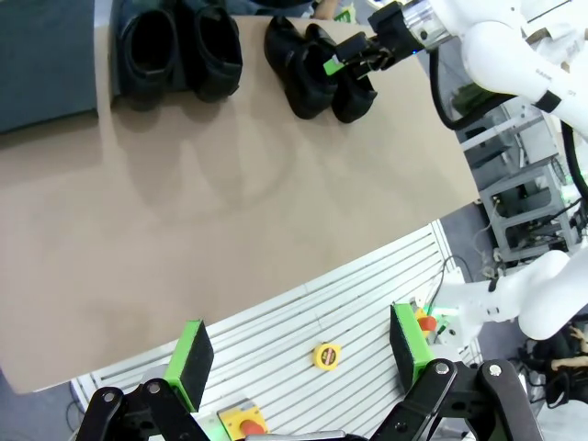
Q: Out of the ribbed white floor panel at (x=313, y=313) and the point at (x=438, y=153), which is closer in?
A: the ribbed white floor panel at (x=313, y=313)
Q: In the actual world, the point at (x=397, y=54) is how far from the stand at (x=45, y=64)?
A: 55.6cm
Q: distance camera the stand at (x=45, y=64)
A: 35.7cm
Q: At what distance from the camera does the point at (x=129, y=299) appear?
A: 43.8cm
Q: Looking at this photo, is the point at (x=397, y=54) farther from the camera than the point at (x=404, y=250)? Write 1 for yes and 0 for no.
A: 0
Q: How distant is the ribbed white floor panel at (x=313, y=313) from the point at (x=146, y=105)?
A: 54.1cm
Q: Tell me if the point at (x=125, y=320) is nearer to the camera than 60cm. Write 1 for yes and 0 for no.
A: 1
